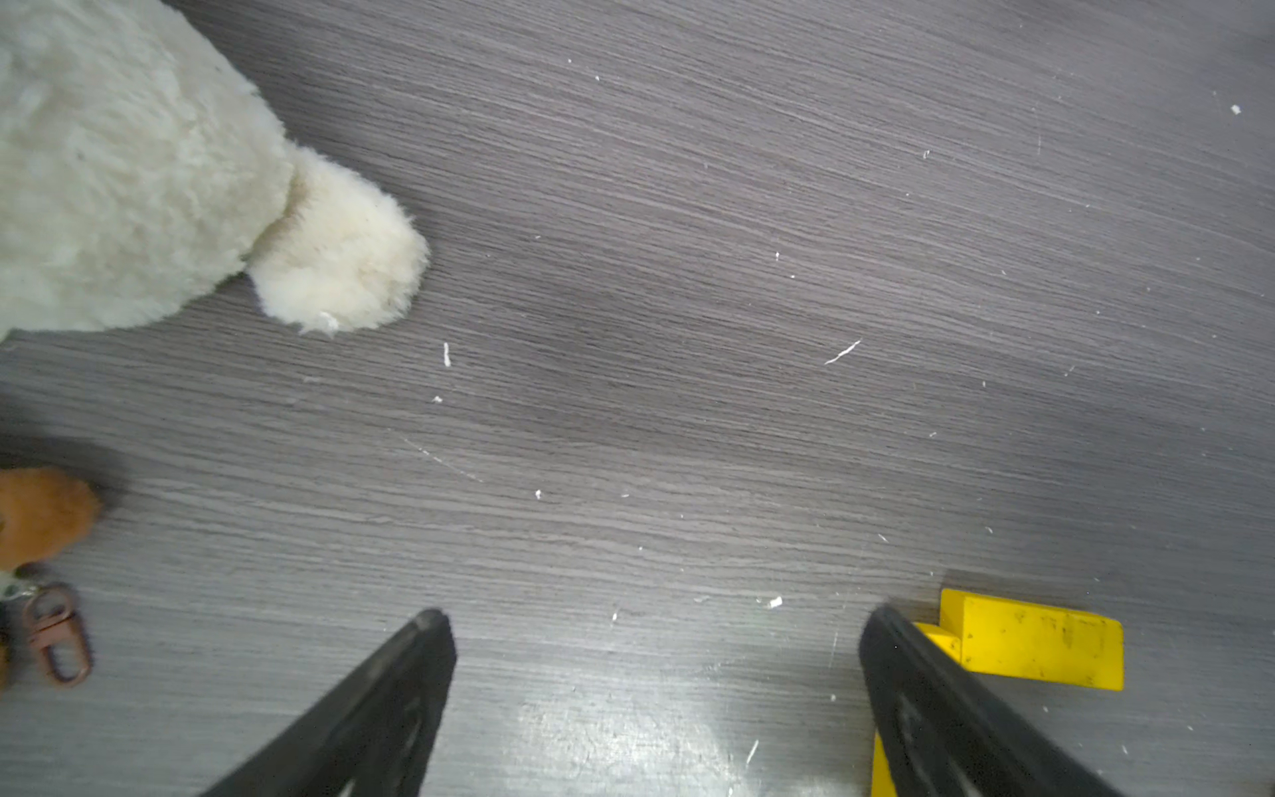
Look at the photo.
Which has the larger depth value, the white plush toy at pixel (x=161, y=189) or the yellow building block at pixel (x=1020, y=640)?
the yellow building block
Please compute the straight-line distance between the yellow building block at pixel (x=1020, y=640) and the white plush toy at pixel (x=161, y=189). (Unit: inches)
13.9 inches
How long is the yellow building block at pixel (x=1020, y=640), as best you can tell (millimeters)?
92 millimeters
